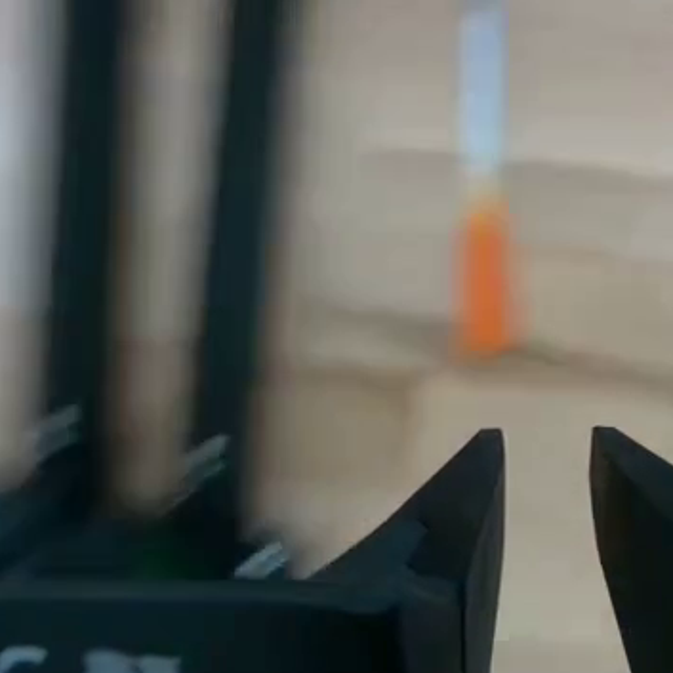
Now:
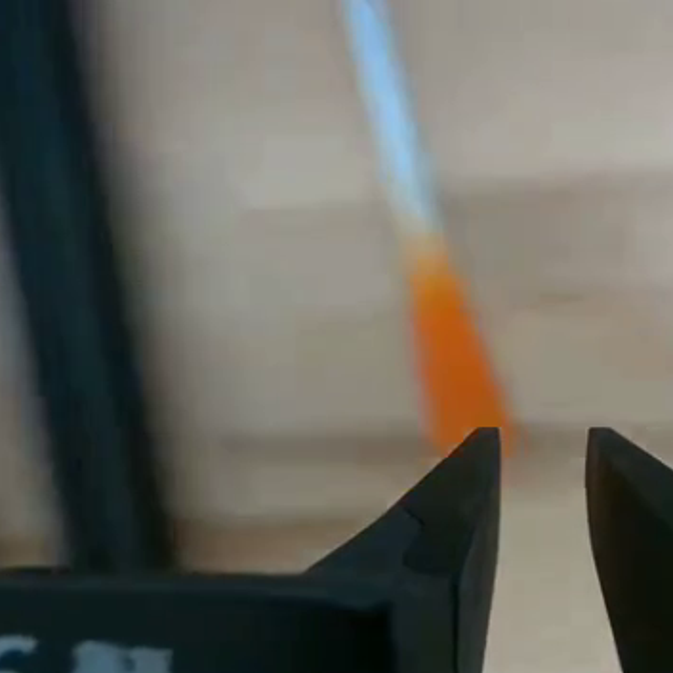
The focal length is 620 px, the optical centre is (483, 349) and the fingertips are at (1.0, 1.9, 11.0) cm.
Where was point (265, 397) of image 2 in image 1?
[348, 275]
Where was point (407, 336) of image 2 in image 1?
[458, 253]
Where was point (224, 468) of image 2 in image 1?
[308, 318]
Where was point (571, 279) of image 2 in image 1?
[585, 238]
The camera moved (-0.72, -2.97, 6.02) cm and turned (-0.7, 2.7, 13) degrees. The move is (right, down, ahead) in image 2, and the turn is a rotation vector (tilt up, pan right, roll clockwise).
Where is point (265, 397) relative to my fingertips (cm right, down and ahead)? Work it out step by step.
In image 1: (348, 275)
Lens distortion: small
Corrected for the turn = (348, 275) rotated by (0.7, -2.7, -13) degrees = (303, 302)
Disparity in y = 302 - 397 = -95 px
Pixels from centre = 302 - 349 = -47 px
Depth = (focal length * move down - pixels from centre * move ahead) / disparity = (620 * (-2.97) - (-47) * 6.02) / (-95) = (-1841.4 - (-282.94)) / (-95) = -1558.46 / (-95) = 16.4 cm
Right of the camera = (x - centre x) * depth / focal length = (265 - 483) * 16.4 / 620 = -5.8 cm
Down from the camera = (y - centre y) * depth / focal length = (397 - 349) * 16.4 / 620 = 1.3 cm
Offset = (right, down, depth) - fingertips = (-5.8, 1.3, 16.4) - (1.0, 1.9, 11.0) = (-6.8, -0.6, 5.4) cm
Between the fingers? no
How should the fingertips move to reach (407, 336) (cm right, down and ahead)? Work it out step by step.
In image 1: (458, 253)
Lens distortion: small
Corrected for the turn = (458, 253) rotated by (0.7, -2.7, -13) degrees = (407, 256)
Disparity in y = 256 - 336 = -80 px
Pixels from centre = 256 - 349 = -93 px
Depth = (focal length * move down - pixels from centre * move ahead) / disparity = (620 * (-2.97) - (-93) * 6.02) / (-80) = (-1841.4 - (-559.86)) / (-80) = -1281.54 / (-80) = 16.0 cm
Right of the camera = (x - centre x) * depth / focal length = (407 - 483) * 16.0 / 620 = -2.0 cm
Down from the camera = (y - centre y) * depth / focal length = (336 - 349) * 16.0 / 620 = -0.3 cm
Offset = (right, down, depth) - fingertips = (-2.0, -0.3, 16.0) - (1.0, 1.9, 11.0) = (-3.0, -2.2, 5.0) cm
Between the fingers? no
